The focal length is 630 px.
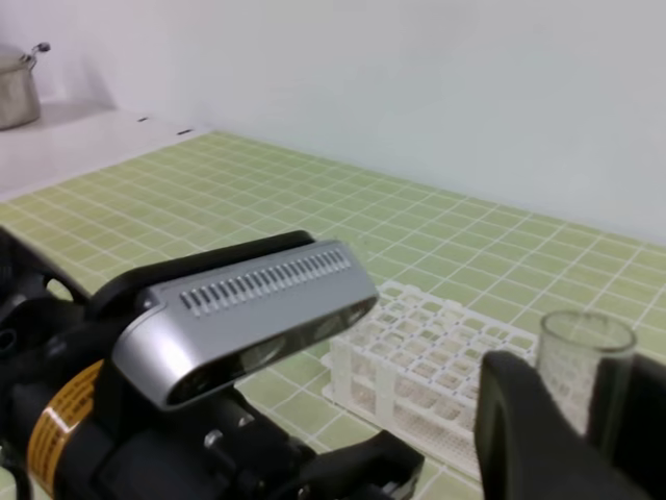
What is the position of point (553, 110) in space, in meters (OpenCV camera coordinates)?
(0.283, -0.192, 0.782)

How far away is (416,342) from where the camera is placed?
1.661ft

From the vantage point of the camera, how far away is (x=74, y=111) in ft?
4.708

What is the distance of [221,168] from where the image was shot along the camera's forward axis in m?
1.034

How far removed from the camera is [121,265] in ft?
2.489

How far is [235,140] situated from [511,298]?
2.187 feet

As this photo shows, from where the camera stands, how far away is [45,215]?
35.25 inches

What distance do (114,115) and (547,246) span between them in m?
1.010

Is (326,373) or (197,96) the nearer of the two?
(326,373)

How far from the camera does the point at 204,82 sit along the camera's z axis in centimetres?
119.6

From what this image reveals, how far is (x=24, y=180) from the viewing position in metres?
1.056

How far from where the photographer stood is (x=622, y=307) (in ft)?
2.096

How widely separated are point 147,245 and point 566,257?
507mm

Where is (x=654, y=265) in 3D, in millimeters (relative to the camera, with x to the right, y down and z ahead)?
(369, -3, 710)

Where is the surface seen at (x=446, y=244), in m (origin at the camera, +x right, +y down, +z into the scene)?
(0.152, -0.029, 0.773)

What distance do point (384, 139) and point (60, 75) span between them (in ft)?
3.153

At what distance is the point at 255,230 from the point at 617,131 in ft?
1.485

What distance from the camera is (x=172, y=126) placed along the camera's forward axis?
1290 millimetres

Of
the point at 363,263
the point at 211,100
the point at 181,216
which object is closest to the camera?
the point at 363,263

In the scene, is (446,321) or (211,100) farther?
(211,100)

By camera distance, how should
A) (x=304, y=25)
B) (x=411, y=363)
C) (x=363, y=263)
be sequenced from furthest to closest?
1. (x=304, y=25)
2. (x=363, y=263)
3. (x=411, y=363)

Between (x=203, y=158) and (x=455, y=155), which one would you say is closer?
(x=455, y=155)

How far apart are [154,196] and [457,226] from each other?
0.444 metres
